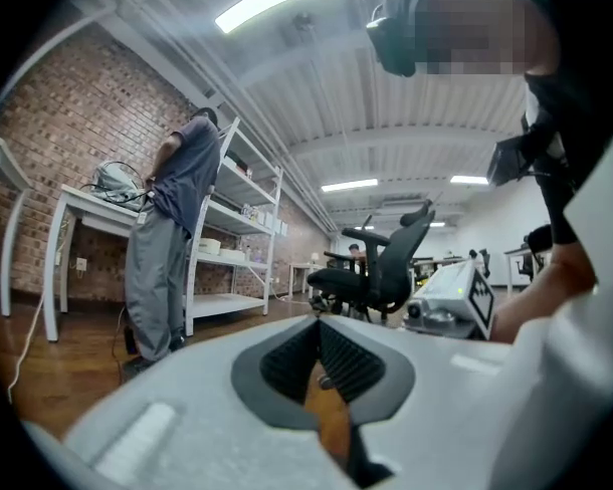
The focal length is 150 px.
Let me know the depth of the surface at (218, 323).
112.4 cm
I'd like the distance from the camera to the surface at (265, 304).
163.1 cm
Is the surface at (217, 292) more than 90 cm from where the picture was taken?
yes
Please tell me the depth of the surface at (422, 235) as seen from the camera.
72.3 cm
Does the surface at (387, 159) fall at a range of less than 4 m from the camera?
yes
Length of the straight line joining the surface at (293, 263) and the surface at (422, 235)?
292.0 cm
